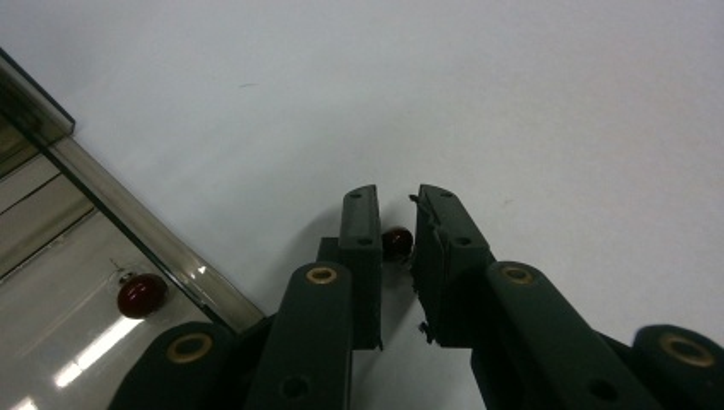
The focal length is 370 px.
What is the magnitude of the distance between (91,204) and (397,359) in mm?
100

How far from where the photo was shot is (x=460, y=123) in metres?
0.135

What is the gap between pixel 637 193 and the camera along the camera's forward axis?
129 millimetres

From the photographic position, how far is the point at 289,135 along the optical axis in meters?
0.126

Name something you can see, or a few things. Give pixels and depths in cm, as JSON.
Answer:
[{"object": "dark red bead", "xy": [393, 245], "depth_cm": 10.0}]

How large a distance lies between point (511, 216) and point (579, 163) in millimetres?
36

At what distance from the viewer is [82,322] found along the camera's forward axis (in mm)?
96

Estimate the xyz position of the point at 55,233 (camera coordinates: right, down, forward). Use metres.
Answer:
(-0.088, 0.008, 0.105)

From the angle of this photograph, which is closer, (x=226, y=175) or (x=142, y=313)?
(x=142, y=313)

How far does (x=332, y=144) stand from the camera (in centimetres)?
12.6

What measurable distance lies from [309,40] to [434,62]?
0.050m

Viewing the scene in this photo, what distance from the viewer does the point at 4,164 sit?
0.366 ft

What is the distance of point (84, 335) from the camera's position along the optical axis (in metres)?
0.095

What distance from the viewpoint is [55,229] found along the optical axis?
0.346 feet

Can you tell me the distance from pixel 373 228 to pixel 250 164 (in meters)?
0.060

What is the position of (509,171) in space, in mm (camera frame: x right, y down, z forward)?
(51, -12, 128)

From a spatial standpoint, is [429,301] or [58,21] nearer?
[429,301]

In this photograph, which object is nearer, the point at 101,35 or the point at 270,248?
the point at 270,248
